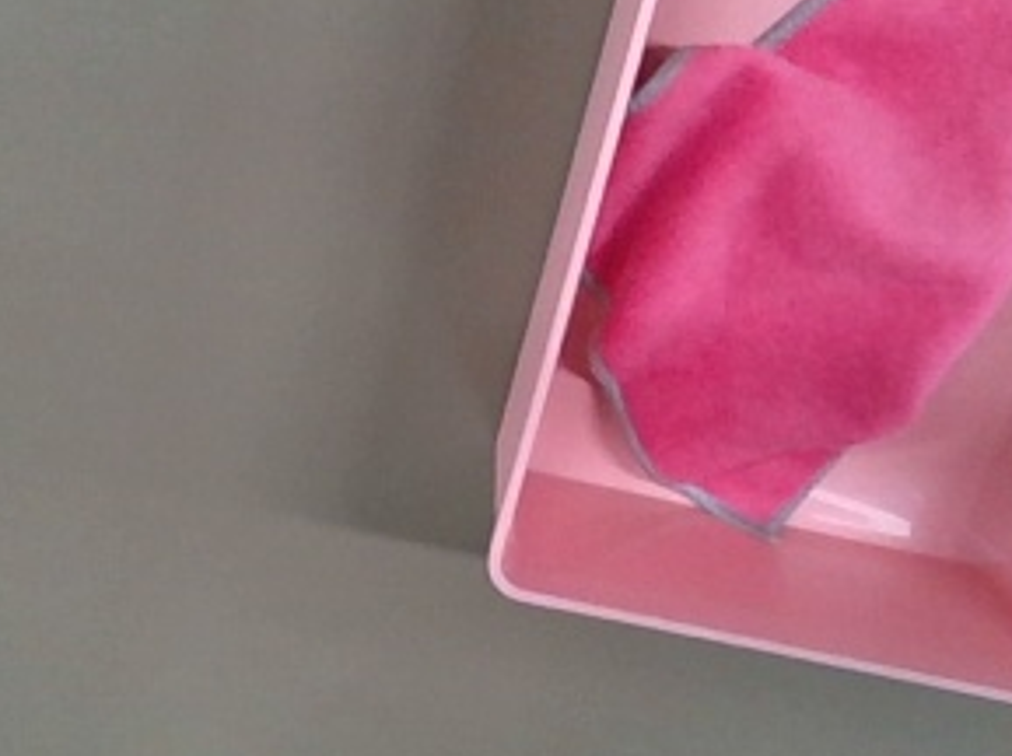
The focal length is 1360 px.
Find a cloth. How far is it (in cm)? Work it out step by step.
Pixel: (831, 253)
Opposite edges: (709, 46), (965, 348)
Apparent size = sqrt((965 - 709)^2 + (348 - 46)^2) = 396 px
Actual size: about 14.2 cm
Depth = focal length * actual size / apparent size = 1360 * 14.2 / 396 = 48.8 cm
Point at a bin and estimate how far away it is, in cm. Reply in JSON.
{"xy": [796, 610], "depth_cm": 50.0}
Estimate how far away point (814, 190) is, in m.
0.48
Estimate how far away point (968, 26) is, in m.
0.49
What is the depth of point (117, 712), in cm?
60.1
